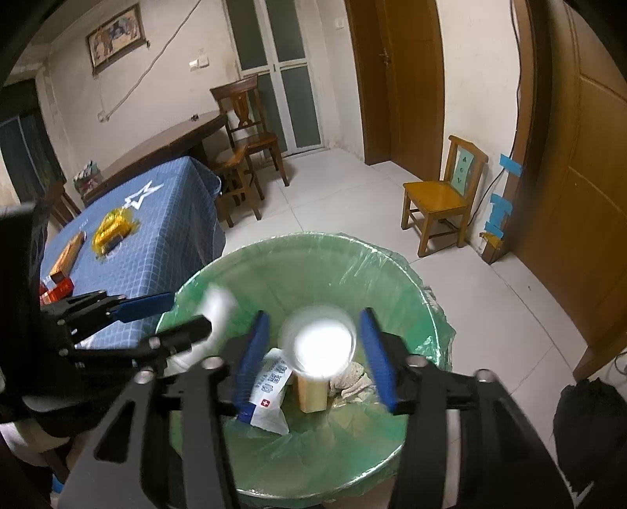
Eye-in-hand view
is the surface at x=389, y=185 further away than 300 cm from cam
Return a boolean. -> False
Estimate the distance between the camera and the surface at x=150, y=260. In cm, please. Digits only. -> 25.4
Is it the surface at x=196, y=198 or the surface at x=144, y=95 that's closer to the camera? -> surface at x=196, y=198
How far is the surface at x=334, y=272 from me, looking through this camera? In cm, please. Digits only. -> 23.9
